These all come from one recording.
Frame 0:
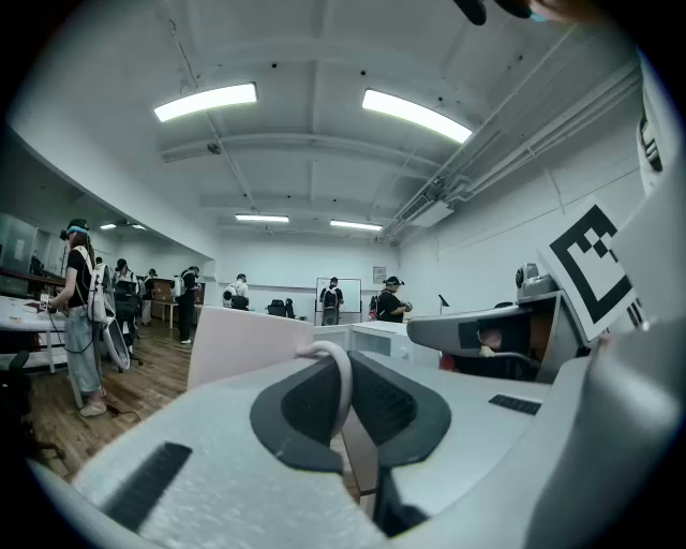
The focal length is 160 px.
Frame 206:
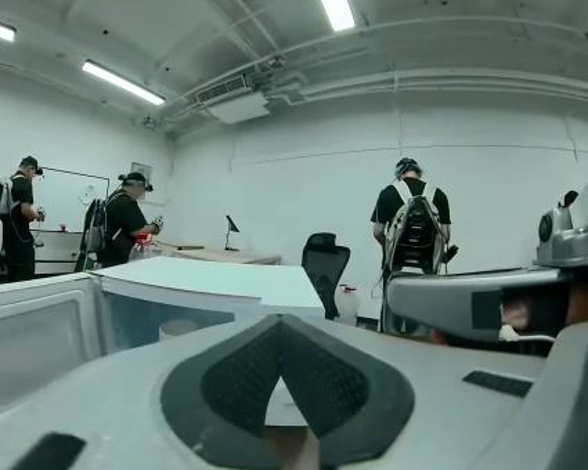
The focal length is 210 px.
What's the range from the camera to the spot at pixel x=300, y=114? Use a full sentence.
The camera sees the spot at pixel x=300, y=114 at a depth of 2.92 m.
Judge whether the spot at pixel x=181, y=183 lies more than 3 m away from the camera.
Yes.
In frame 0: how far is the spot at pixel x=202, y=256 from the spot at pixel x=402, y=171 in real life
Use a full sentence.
From the spot at pixel x=402, y=171 to the spot at pixel x=202, y=256 it is 5.41 m.
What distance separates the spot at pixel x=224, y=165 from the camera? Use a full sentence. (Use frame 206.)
The depth at the spot at pixel x=224, y=165 is 3.48 m.
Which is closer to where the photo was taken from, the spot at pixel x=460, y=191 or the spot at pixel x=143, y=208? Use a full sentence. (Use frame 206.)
Comparing the spot at pixel x=460, y=191 with the spot at pixel x=143, y=208, the nearer to the camera is the spot at pixel x=460, y=191.
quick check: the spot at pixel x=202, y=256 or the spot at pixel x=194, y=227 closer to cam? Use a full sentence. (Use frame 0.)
Of the spot at pixel x=202, y=256 and the spot at pixel x=194, y=227, the lower depth value goes to the spot at pixel x=194, y=227.
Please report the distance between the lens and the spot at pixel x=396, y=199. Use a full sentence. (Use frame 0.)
The photo places the spot at pixel x=396, y=199 at a depth of 3.64 m.
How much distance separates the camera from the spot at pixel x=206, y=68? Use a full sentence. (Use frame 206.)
From the lens, the spot at pixel x=206, y=68 is about 2.45 m away.
